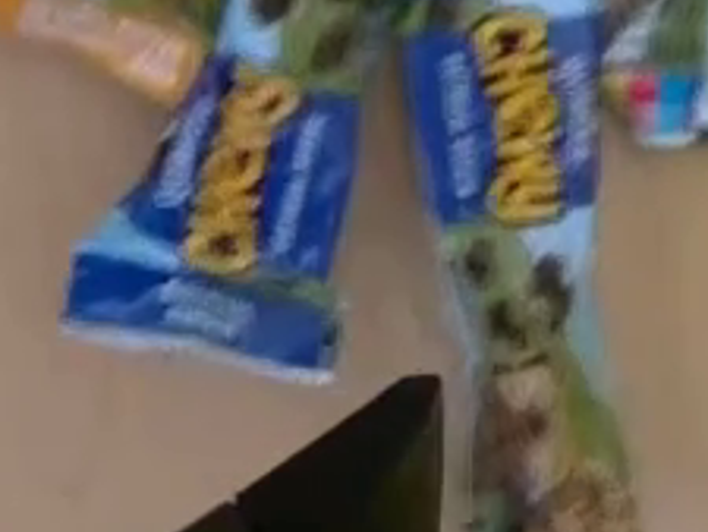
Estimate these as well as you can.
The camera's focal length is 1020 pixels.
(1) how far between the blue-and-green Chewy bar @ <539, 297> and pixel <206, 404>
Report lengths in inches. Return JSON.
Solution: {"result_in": 2.6}
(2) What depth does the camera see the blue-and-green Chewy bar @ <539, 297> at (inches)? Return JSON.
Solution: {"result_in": 6.4}
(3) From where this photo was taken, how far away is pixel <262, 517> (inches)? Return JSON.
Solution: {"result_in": 2.9}
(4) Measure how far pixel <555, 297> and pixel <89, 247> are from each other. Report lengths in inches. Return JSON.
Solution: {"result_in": 2.9}
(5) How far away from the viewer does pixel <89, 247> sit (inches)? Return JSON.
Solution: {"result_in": 6.4}
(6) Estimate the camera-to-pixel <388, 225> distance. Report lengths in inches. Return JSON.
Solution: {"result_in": 7.2}
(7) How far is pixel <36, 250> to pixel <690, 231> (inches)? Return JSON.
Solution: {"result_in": 4.6}
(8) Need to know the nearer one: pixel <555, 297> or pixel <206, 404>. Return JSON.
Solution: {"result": "pixel <555, 297>"}
